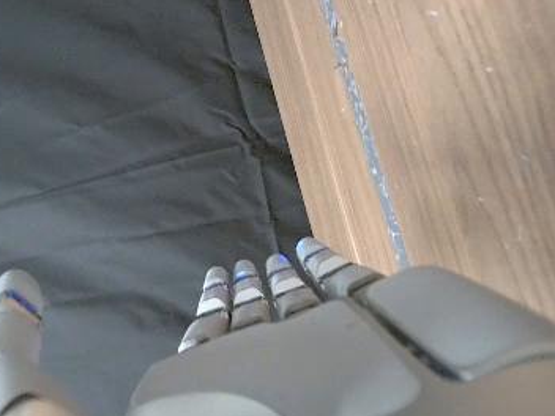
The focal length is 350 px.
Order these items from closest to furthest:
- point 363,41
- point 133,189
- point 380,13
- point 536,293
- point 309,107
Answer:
point 536,293, point 380,13, point 363,41, point 309,107, point 133,189

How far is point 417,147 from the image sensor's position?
227 mm

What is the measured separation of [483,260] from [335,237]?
0.244m

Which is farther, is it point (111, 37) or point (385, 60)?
point (111, 37)

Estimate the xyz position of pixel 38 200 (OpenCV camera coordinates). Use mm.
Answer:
(-415, -14, 539)

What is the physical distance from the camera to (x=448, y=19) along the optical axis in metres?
0.180

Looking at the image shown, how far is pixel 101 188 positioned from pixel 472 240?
20.74 inches

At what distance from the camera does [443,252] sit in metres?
0.225

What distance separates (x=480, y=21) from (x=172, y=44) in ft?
1.721

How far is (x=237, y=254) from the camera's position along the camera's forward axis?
56.0 centimetres

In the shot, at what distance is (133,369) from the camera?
0.527 m

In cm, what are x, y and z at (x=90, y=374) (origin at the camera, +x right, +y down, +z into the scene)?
(-31.2, 25.8, 52.0)

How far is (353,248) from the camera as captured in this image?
0.382 m

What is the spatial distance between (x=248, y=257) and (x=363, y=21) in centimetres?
37.1

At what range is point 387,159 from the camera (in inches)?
10.43

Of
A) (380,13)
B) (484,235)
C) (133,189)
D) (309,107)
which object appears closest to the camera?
(484,235)

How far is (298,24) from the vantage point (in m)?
0.383

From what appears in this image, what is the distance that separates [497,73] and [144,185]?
49.7 cm

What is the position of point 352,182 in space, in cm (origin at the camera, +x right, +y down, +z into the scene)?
(6.2, -2.0, 34.1)

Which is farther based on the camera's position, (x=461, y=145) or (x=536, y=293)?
(x=461, y=145)

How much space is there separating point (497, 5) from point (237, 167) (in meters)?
0.442

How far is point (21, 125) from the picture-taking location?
1.805ft

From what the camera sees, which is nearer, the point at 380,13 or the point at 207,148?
the point at 380,13
